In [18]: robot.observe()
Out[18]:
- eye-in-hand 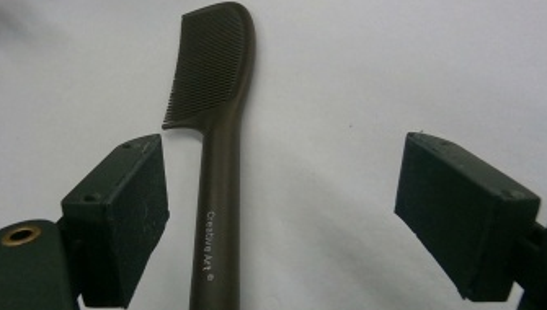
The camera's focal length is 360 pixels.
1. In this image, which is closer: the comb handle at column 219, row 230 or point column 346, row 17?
The comb handle at column 219, row 230
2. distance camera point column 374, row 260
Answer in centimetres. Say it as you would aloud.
Fourteen centimetres
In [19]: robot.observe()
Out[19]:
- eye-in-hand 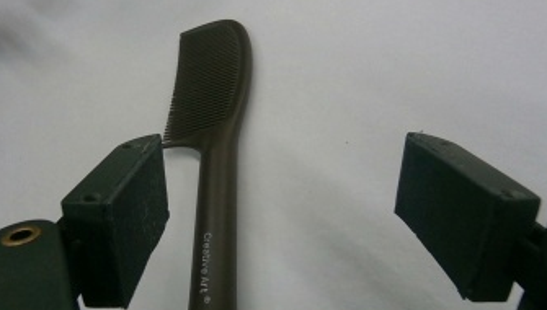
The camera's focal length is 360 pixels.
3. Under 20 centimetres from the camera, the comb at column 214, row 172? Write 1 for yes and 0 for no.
1
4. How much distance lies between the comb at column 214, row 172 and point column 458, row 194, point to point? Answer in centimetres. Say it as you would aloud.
Eleven centimetres
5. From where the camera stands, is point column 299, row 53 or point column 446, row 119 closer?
Point column 446, row 119
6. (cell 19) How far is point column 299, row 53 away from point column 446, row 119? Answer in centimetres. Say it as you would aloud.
Nine centimetres
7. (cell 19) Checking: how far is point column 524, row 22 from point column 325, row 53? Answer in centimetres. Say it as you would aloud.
Ten centimetres
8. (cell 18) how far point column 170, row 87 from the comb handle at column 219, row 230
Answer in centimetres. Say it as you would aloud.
Eleven centimetres
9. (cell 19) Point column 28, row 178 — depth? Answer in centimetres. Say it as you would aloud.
Twenty-one centimetres
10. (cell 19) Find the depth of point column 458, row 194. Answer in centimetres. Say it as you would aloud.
Eight centimetres
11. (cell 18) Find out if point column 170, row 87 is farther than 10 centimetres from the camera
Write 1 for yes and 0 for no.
1
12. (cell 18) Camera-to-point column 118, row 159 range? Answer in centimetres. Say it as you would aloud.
Nine centimetres
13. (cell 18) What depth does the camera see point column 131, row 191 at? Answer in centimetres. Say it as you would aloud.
Eight centimetres
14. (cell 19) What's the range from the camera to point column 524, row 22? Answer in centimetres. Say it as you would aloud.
Nineteen centimetres
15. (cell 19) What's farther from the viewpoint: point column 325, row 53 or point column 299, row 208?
Point column 325, row 53
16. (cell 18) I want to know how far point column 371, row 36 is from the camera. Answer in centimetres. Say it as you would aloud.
Twenty centimetres
